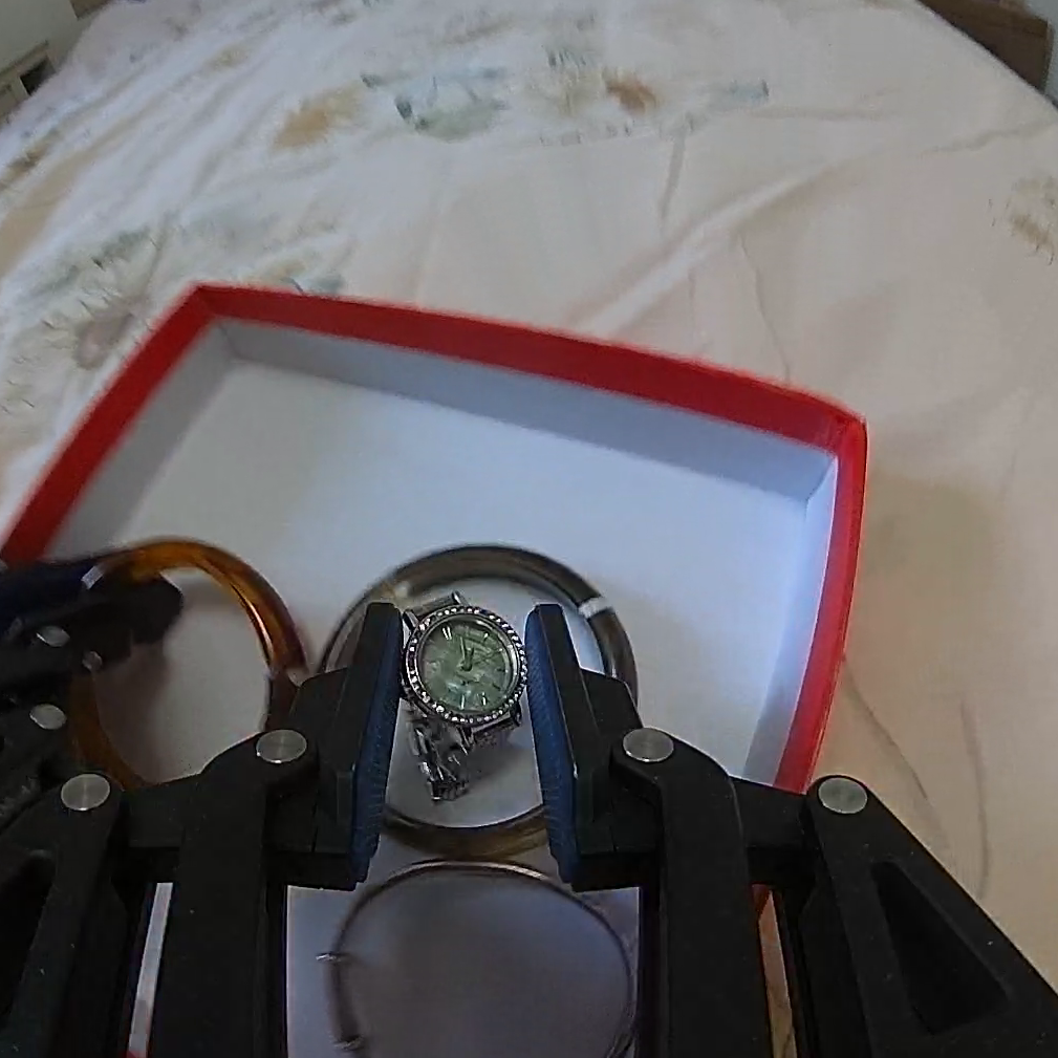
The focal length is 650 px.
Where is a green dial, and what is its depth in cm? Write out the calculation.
Location: (468, 667)
Opposite edges: (426, 637), (507, 696)
Size in pixels = sqrt((507 - 426)**2 + (696 - 637)**2) = 100 px
True size ~ 1.8 cm
Distance from the camera = focal length * true size / size in pixels = 650 * 1.8 / 100 = 11.7 cm
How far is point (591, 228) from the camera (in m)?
0.23
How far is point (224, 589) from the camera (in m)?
0.18
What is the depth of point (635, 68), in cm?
33.8
